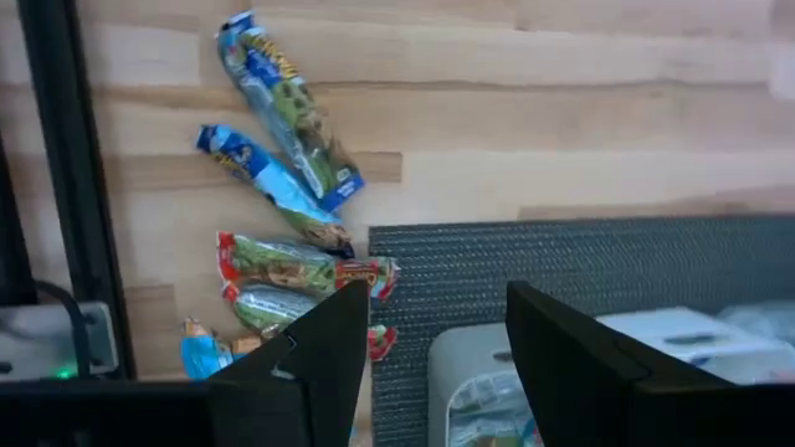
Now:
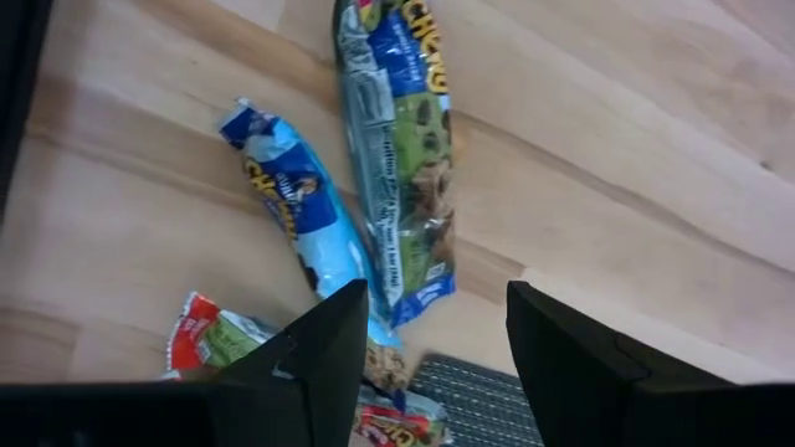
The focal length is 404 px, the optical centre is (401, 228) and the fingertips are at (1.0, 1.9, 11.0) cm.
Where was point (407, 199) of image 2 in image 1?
[300, 138]
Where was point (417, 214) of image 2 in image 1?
[311, 144]
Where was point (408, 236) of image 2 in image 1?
[312, 157]
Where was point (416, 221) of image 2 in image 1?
[313, 148]
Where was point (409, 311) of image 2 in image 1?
[336, 200]
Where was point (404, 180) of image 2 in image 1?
[294, 129]
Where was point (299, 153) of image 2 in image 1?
[235, 136]
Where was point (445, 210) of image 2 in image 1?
[327, 137]
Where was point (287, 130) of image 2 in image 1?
[224, 128]
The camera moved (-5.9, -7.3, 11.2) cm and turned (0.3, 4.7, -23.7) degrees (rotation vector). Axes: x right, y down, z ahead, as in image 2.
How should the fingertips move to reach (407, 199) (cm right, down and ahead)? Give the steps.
Match in image 1: (300, 138)
Lens distortion: small
Without the rotation = (300, 138) rotated by (-0.3, -4.7, 23.7) degrees = (311, 98)
Shift in y = 98 − 199 = -101 px
Pixels from centre = 98 − 228 = -130 px
Depth = (focal length × move down − pixels from centre × move ahead) ÷ shift = (404 × (-7.3) − (-130) × 11.2) ÷ (-101) = (-2949.2 − (-1456)) ÷ (-101) = -1493.2 ÷ (-101) = 14.8 cm
Right of the camera = (x − centre x) × depth ÷ focal length = (407 − 401) × 14.8 ÷ 404 = 0.2 cm
Down from the camera = (y − centre y) × depth ÷ focal length = (199 − 228) × 14.8 ÷ 404 = -1.1 cm
From the fingertips = (right, down, depth) − fingertips = (0.2, -1.1, 14.8) − (1.0, 1.9, 11.0) = (-0.8, -3.0, 3.8) cm
Would closing now pinch that exact spot? no
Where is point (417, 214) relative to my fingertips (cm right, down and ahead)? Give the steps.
Match in image 1: (311, 144)
Lens distortion: small
Without the rotation = (311, 144) rotated by (-0.3, -4.7, 23.7) degrees = (319, 108)
Shift in y = 108 − 214 = -106 px
Pixels from centre = 108 − 228 = -120 px
Depth = (focal length × move down − pixels from centre × move ahead) ÷ shift = (404 × (-7.3) − (-120) × 11.2) ÷ (-106) = (-2949.2 − (-1344)) ÷ (-106) = -1605.2 ÷ (-106) = 15.1 cm
Right of the camera = (x − centre x) × depth ÷ focal length = (417 − 401) × 15.1 ÷ 404 = 0.6 cm
Down from the camera = (y − centre y) × depth ÷ focal length = (214 − 228) × 15.1 ÷ 404 = -0.5 cm
From the fingertips = (right, down, depth) − fingertips = (0.6, -0.5, 15.1) − (1.0, 1.9, 11.0) = (-0.4, -2.4, 4.1) cm
Would closing now pinch that exact spot? no
